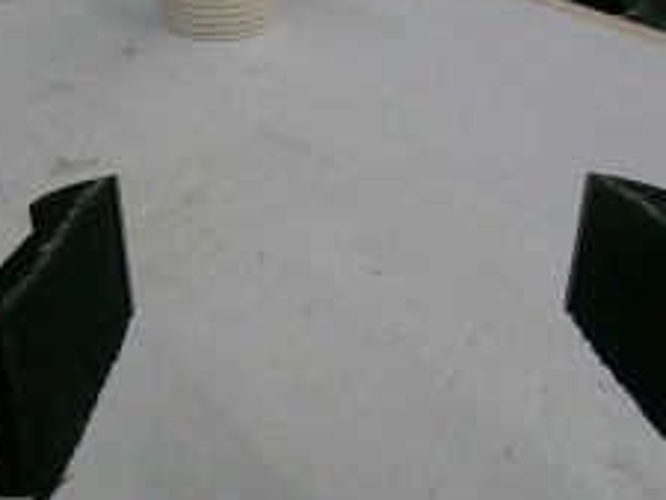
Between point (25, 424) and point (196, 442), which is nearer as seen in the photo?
point (25, 424)

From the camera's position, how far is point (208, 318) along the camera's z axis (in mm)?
222

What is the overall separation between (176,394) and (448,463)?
3.31 inches

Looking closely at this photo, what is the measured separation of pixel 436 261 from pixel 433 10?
0.243 meters

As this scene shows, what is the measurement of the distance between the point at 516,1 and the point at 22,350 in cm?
44.7

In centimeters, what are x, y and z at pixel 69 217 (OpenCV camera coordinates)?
(-3.8, -0.5, 9.0)

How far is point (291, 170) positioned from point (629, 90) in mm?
199

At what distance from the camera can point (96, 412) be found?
19.1 cm

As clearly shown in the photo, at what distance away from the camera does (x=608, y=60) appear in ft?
1.257

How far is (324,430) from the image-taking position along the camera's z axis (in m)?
0.192

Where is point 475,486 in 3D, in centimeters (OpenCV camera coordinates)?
(4.0, 6.6, 18.2)

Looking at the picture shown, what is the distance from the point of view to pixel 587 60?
0.382 meters

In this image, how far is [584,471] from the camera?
18.8cm

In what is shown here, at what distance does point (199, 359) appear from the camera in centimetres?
20.8

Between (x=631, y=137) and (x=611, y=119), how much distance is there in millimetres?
17

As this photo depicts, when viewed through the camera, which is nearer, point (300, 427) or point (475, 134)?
point (300, 427)

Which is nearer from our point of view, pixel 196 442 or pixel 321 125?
pixel 196 442

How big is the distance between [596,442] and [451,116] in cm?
18.4

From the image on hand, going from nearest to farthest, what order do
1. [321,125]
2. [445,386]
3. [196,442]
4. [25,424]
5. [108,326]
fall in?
1. [25,424]
2. [108,326]
3. [196,442]
4. [445,386]
5. [321,125]

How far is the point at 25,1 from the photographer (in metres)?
0.416

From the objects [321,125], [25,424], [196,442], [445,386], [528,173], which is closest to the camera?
[25,424]

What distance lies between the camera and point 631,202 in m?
0.100

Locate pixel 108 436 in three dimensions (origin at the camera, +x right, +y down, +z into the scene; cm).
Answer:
(-6.6, 5.5, 18.6)
